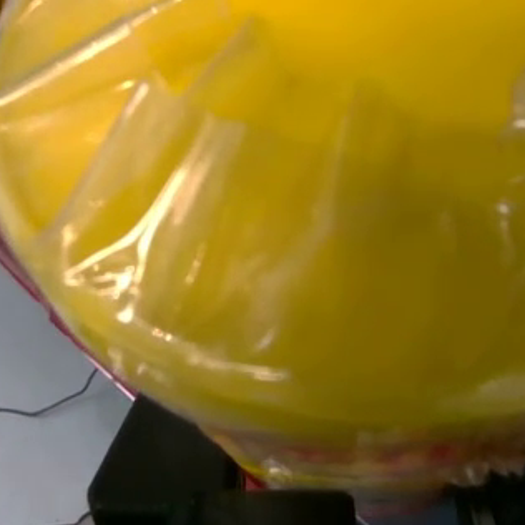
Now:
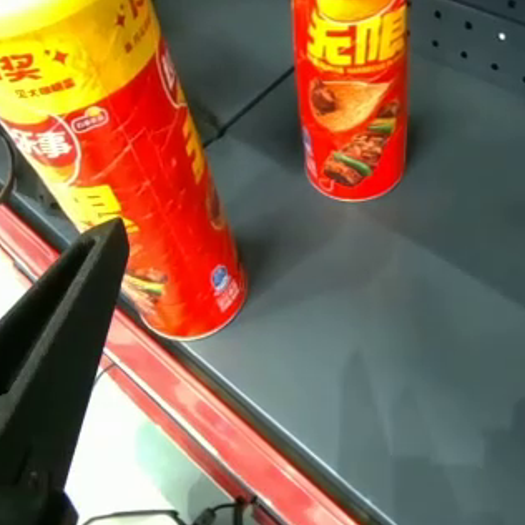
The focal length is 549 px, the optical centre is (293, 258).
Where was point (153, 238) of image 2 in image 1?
hidden
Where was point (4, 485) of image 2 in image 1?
on the gripper
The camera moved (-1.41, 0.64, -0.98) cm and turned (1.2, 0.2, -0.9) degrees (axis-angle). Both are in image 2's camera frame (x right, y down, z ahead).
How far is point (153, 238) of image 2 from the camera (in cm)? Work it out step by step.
Same point in image 1: hidden, so can't triangulate
Depth ≈ 23.2 cm
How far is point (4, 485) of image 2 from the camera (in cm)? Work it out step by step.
Same point in image 1: it moves with the camera, so can't triangulate
Depth ≈ 6.9 cm
